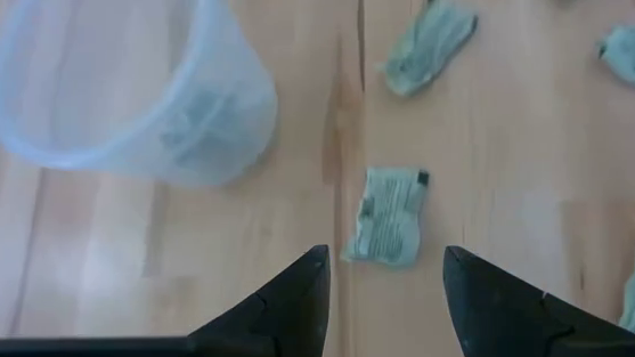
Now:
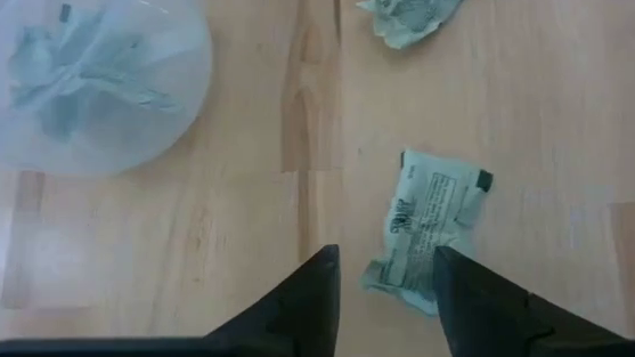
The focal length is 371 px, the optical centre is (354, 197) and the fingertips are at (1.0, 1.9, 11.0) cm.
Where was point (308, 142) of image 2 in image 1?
[341, 164]
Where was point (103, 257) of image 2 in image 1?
[207, 243]
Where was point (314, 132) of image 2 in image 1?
[345, 157]
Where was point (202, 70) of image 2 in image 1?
[270, 112]
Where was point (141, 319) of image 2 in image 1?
[230, 288]
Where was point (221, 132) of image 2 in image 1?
[283, 158]
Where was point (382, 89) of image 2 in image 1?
[392, 124]
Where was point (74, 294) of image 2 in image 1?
[188, 268]
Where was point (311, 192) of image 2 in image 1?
[343, 198]
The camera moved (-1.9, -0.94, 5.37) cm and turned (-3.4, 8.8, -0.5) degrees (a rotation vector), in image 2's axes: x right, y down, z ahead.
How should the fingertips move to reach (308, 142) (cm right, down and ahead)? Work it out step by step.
In image 1: (341, 164)
Lens distortion: small
Without the rotation = (341, 164) rotated by (3.4, -8.8, 0.5) degrees = (283, 140)
Shift in x = 283 - 308 = -25 px
Pixels from centre = 283 - 354 = -71 px
Depth = (focal length × move right - pixels from centre × move ahead) / shift = (371 × (-1.9) - (-71) × 5.37) / (-25) = (-704.9 - (-381.27)) / (-25) = -323.63 / (-25) = 12.9 cm
Right of the camera = (x - centre x) × depth / focal length = (308 - 354) × 12.9 / 371 = -1.6 cm
Down from the camera = (y - centre y) × depth / focal length = (142 - 197) × 12.9 / 371 = -1.9 cm
From the fingertips = (right, down, depth) - fingertips = (-1.6, -1.9, 12.9) - (1.0, 1.9, 11.0) = (-2.6, -3.8, 1.9) cm
Between the fingers? no
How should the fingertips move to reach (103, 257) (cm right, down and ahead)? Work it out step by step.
In image 1: (207, 243)
Lens distortion: small
Without the rotation = (207, 243) rotated by (3.4, -8.8, 0.5) degrees = (137, 222)
Shift in y = 222 - 257 = -35 px
Pixels from centre = 222 - 197 = 25 px
Depth = (focal length × move down - pixels from centre × move ahead) / shift = (371 × (-0.94) - 25 × 5.37) / (-35) = (-348.74 - 134.25) / (-35) = -482.99 / (-35) = 13.8 cm
Right of the camera ≈ -9.5 cm
Down from the camera ≈ 2.3 cm
From the fingertips = (right, down, depth) - fingertips = (-9.5, 2.3, 13.8) - (1.0, 1.9, 11.0) = (-10.5, 0.4, 2.8) cm
Between the fingers? no
